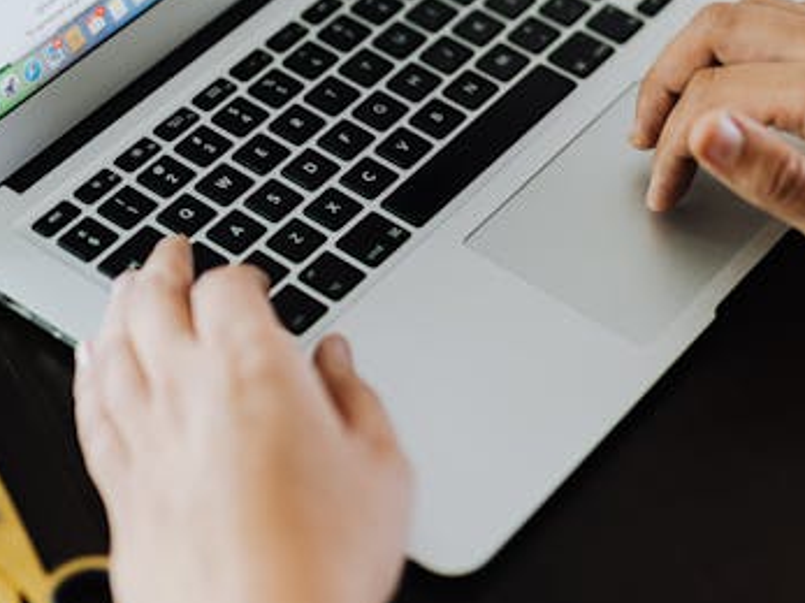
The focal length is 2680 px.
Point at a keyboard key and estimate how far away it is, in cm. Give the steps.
Location: (479, 144)
Opposite edges: (393, 214), (560, 75)
Size in the image = √((560 - 393)² + (214 - 75)²) = 217 px
Physical size ≈ 8.4 cm
Depth = focal length × physical size / size in the image = 2680 × 8.4 / 217 = 103.7 cm
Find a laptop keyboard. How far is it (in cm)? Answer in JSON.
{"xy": [386, 91], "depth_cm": 105.7}
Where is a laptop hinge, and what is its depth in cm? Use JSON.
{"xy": [226, 24], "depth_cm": 109.5}
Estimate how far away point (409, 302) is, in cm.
97.6
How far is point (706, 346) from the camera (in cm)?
96.8
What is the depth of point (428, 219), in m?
1.006
